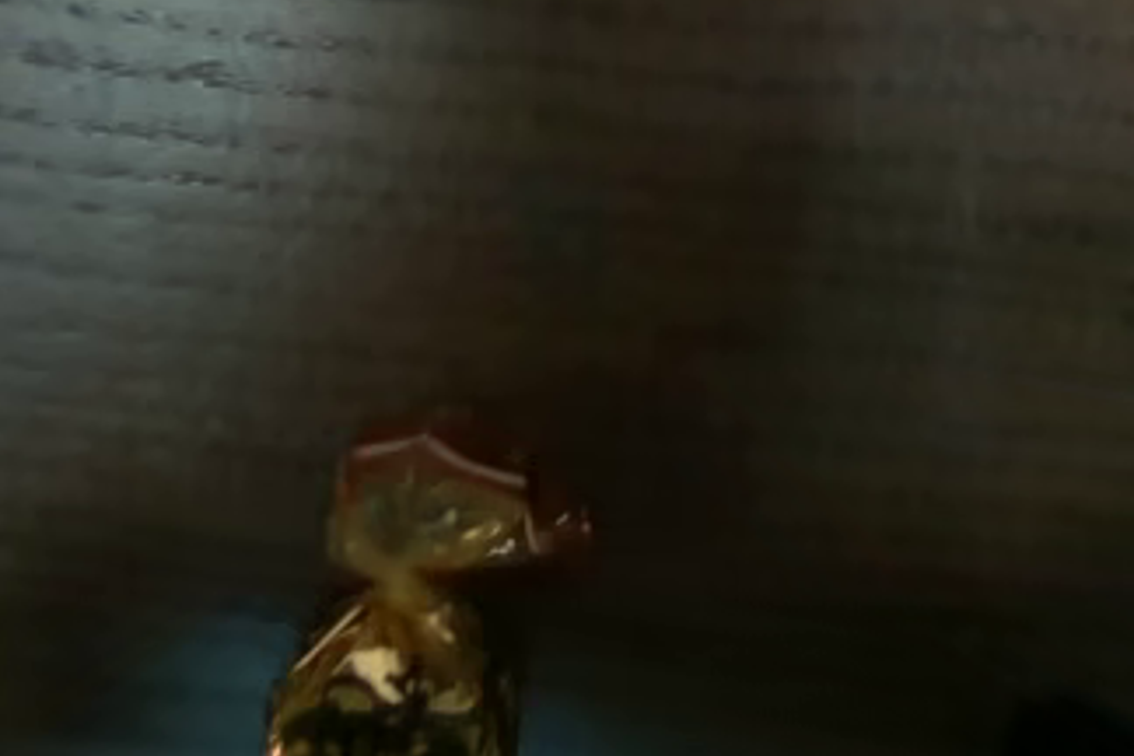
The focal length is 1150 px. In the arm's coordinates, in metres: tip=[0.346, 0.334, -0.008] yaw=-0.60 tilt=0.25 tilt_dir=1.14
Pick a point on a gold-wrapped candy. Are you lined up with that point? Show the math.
Gold-wrapped candy: pixel (407, 687)
Going straight down, the gripper lands at: (480, 691)
Offset right in the picture ~ -0.005 m
Offset up in the picture ~ 0.006 m
Picture right, in the arm's axes = (cos(yaw), sin(yaw)) = (cos(-0.60), sin(-0.60)) = (0.825, -0.565)
Picture up, in the arm's axes = (-sin(yaw), cos(yaw)) = (0.565, 0.825)
Move = offset right * picture right + offset up * picture up = -0.005 * (0.825, -0.565) + 0.006 * (0.565, 0.825) = (-0.001, 0.008) m
Goal = tip + move = (0.346, 0.334) + (-0.001, 0.008) = (0.345, 0.342) m
Length of the move = sqrt((-0.001)**2 + 0.008**2) = 0.008 m
Lined up (within 0.02 m)? 0.008 < 0.02, so yes
